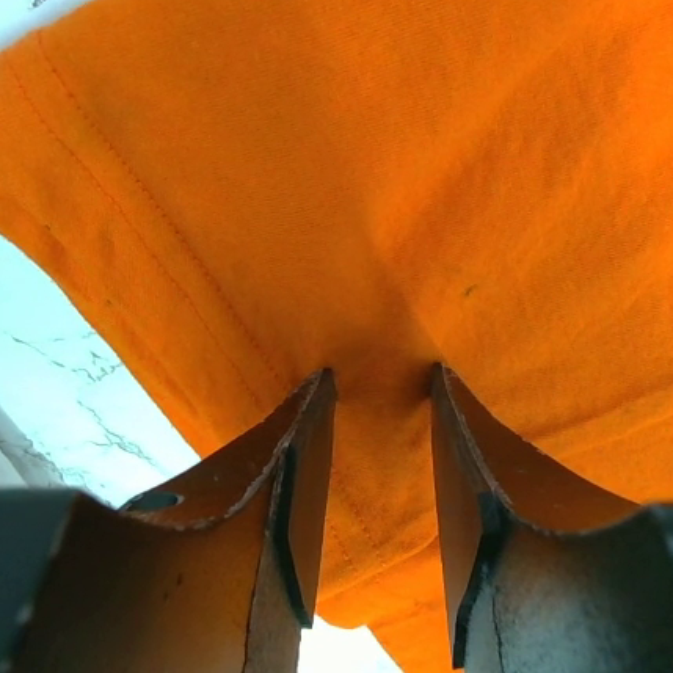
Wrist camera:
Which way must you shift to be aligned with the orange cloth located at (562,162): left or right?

right

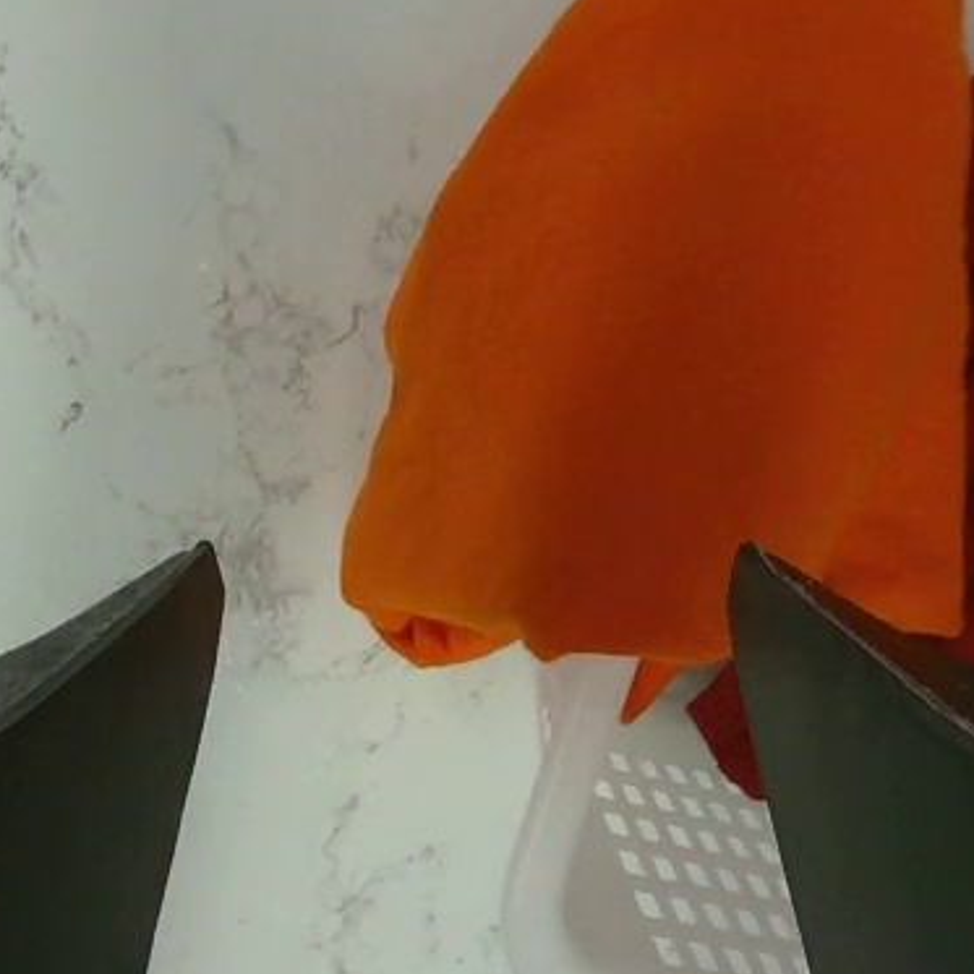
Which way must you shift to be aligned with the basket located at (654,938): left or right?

right

